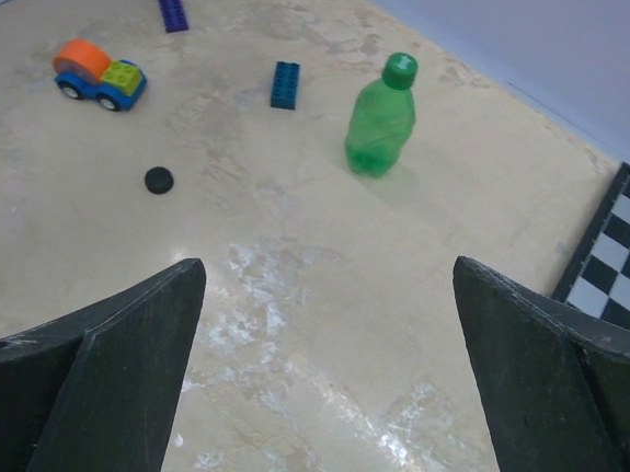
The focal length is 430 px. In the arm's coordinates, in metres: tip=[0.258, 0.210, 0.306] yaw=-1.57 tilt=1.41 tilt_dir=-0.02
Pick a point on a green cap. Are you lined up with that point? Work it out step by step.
Green cap: at (400, 72)
Where the gripper would land if lowered straight down: (297, 394)
Error right in the picture ≈ 0.076 m
Error up in the picture ≈ 0.247 m
Picture right, in the arm's axes = (cos(yaw), sin(yaw)) = (cos(-1.57), sin(-1.57)) = (0.001, -1.000)
Picture up, in the arm's axes = (-sin(yaw), cos(yaw)) = (1.000, 0.001)
Move = error right × picture right + error up × picture up = 0.076 × (0.001, -1.000) + 0.247 × (1.000, 0.001) = (0.247, -0.076) m
Target = tip + move = (0.258, 0.210) + (0.247, -0.076) = (0.505, 0.134) m
Distance to move = √(0.247² + (-0.076)²) = 0.258 m
Lined up (within 0.02 m)? 0.258 ≥ 0.02, so no
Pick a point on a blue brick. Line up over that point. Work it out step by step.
Blue brick: at (285, 83)
Where the gripper would land if lowered straight down: (297, 394)
Error right in the picture ≈ -0.032 m
Error up in the picture ≈ 0.362 m
Picture right, in the arm's axes = (cos(yaw), sin(yaw)) = (cos(-1.57), sin(-1.57)) = (0.001, -1.000)
Picture up, in the arm's axes = (-sin(yaw), cos(yaw)) = (1.000, 0.001)
Move = error right × picture right + error up × picture up = -0.032 × (0.001, -1.000) + 0.362 × (1.000, 0.001) = (0.362, 0.032) m
Target = tip + move = (0.258, 0.210) + (0.362, 0.032) = (0.620, 0.242) m
Distance to move = √(0.362² + 0.032²) = 0.363 m
Lined up before moving (within 0.02 m)? 0.363 ≥ 0.02, so no
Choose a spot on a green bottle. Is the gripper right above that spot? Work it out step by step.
Green bottle: at (382, 121)
Where the gripper would land if lowered straight down: (297, 394)
Error right in the picture ≈ 0.071 m
Error up in the picture ≈ 0.241 m
Picture right, in the arm's axes = (cos(yaw), sin(yaw)) = (cos(-1.57), sin(-1.57)) = (0.001, -1.000)
Picture up, in the arm's axes = (-sin(yaw), cos(yaw)) = (1.000, 0.001)
Move = error right × picture right + error up × picture up = 0.071 × (0.001, -1.000) + 0.241 × (1.000, 0.001) = (0.241, -0.071) m
Target = tip + move = (0.258, 0.210) + (0.241, -0.071) = (0.499, 0.139) m
Distance to move = √(0.241² + (-0.071)²) = 0.251 m
Lined up (within 0.02 m)? 0.251 ≥ 0.02, so no
